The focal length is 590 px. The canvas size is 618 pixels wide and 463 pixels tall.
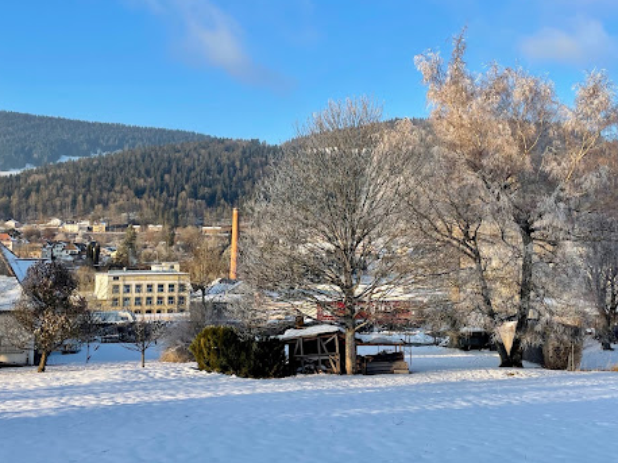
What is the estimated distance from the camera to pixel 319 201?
1836 centimetres

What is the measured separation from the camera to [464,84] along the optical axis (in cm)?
2083

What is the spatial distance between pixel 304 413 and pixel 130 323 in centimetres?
4391

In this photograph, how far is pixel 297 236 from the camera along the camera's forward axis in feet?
60.5

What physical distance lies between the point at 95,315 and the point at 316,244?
31107mm

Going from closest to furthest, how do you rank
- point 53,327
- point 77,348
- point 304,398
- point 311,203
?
point 304,398
point 311,203
point 53,327
point 77,348

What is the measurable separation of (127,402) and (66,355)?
27038 millimetres

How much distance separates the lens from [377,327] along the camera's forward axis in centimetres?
2003

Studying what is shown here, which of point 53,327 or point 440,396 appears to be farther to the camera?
point 53,327

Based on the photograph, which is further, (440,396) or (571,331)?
(571,331)

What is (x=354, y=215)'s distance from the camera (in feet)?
59.9

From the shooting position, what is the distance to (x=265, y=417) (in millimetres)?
11736

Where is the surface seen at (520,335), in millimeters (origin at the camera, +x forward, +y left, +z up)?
(20296, -7326, -3601)

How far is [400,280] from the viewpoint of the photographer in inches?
744

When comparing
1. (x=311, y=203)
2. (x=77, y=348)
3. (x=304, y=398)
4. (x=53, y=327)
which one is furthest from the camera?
(x=77, y=348)

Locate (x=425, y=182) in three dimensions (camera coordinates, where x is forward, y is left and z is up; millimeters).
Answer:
(19916, -3980, 1655)

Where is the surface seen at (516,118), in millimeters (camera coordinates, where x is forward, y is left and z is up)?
(20666, -7394, 4044)

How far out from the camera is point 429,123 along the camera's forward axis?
21.9 m

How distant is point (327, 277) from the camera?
18937 millimetres

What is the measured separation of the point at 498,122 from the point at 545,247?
186 inches

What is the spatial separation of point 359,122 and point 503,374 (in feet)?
30.5

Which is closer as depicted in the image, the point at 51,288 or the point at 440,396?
the point at 440,396

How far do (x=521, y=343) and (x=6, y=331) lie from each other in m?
23.7
